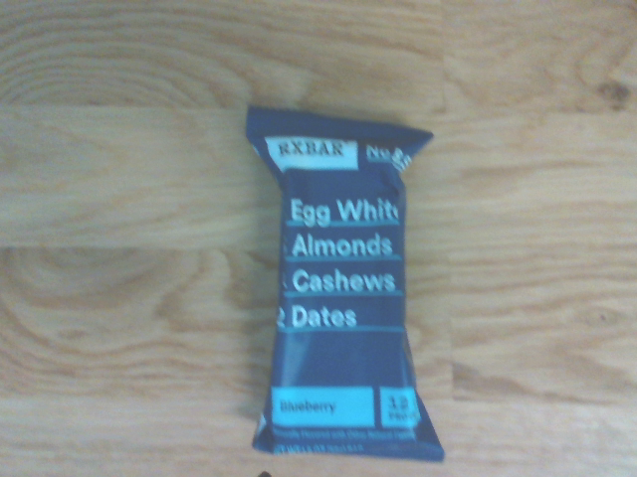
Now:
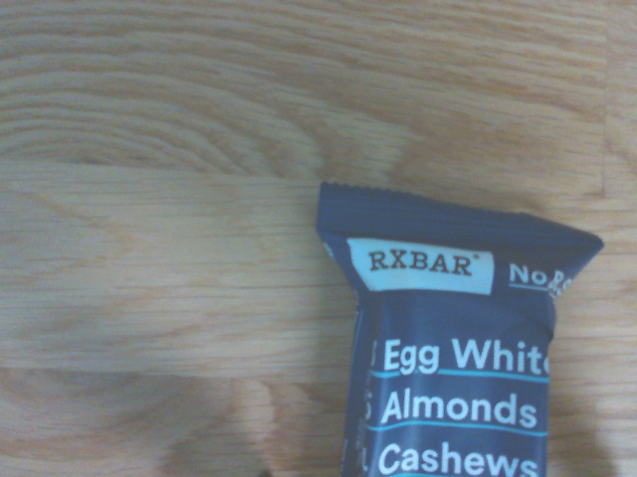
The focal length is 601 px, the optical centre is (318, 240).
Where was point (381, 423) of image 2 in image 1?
[293, 255]
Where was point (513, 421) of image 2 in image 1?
[378, 252]
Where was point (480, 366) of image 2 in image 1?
[356, 217]
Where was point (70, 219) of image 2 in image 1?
[81, 145]
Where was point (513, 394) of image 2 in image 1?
[376, 233]
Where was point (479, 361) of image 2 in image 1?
[355, 214]
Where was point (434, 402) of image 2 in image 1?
[329, 245]
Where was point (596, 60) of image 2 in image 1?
[437, 17]
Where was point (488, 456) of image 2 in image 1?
[364, 276]
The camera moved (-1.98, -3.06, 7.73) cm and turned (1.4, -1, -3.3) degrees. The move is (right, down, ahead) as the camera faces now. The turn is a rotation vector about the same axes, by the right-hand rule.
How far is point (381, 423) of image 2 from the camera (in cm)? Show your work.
In image 1: (293, 255)
Lens distortion: small
Without the rotation = (293, 255) rotated by (-1.4, 1, 3.3) degrees = (302, 269)
Parallax in y = 269 - 423 = -154 px
Pixels from centre = 269 - 240 = 29 px
Depth = (focal length · move down - pixels from centre · move ahead) / parallax = (601 · (-3.06) - 29 · 7.73) / (-154) = (-1839.06 - 224.17) / (-154) = -2063.23 / (-154) = 13.4 cm
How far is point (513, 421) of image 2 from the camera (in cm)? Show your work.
In image 1: (378, 252)
Lens distortion: small
Without the rotation = (378, 252) rotated by (-1.4, 1, 3.3) degrees = (387, 270)
Parallax in y = 270 - 421 = -151 px
Pixels from centre = 270 - 240 = 30 px
Depth = (focal length · move down - pixels from centre · move ahead) / parallax = (601 · (-3.06) - 30 · 7.73) / (-151) = (-1839.06 - 231.9) / (-151) = -2070.96 / (-151) = 13.7 cm
